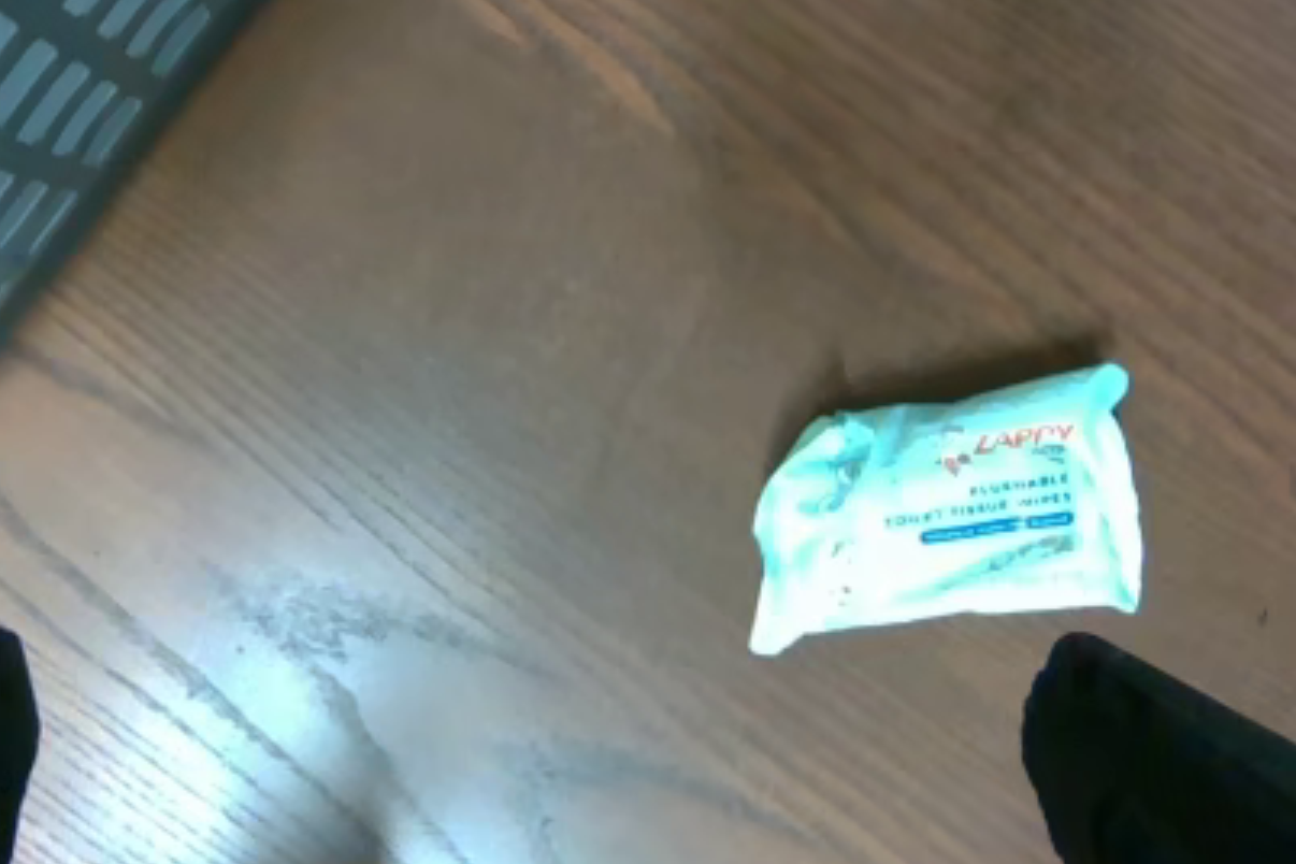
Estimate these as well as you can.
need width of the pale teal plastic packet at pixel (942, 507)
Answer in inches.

2.6 inches.

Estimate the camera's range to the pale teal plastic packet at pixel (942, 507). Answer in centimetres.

33.7 centimetres.

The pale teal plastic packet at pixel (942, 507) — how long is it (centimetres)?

12.0 centimetres.

